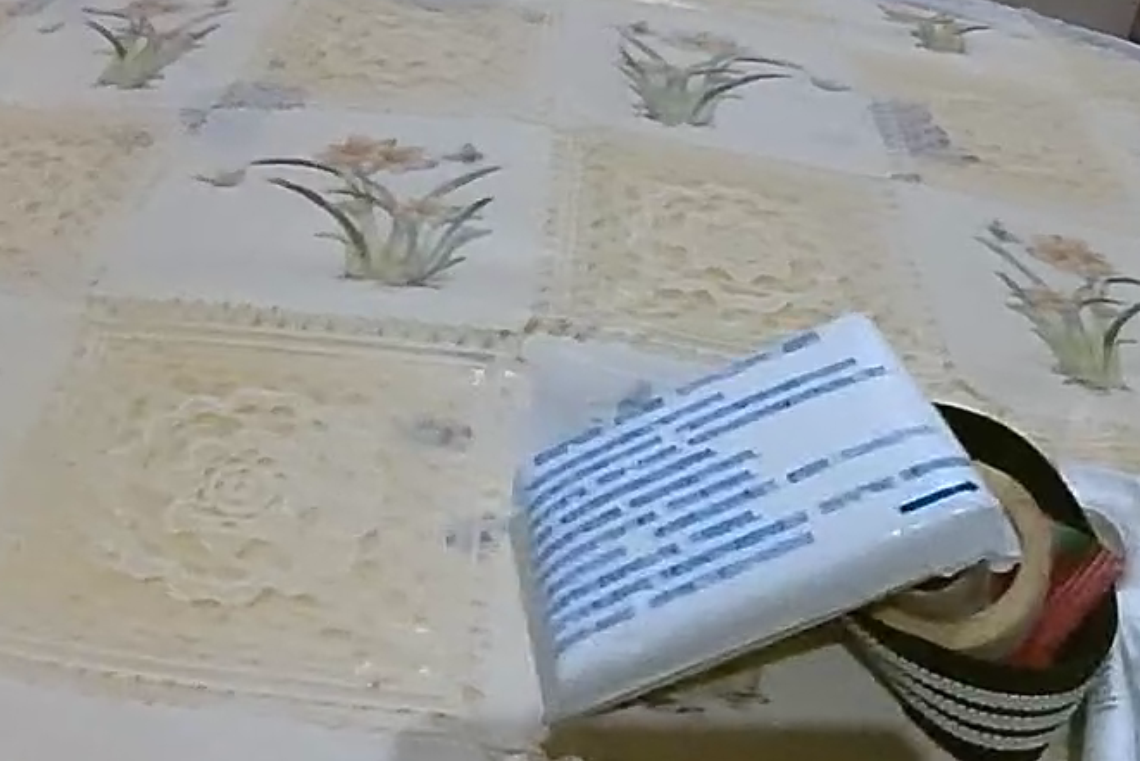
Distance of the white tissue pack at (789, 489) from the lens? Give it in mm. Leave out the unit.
171
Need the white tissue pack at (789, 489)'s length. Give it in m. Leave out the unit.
0.077
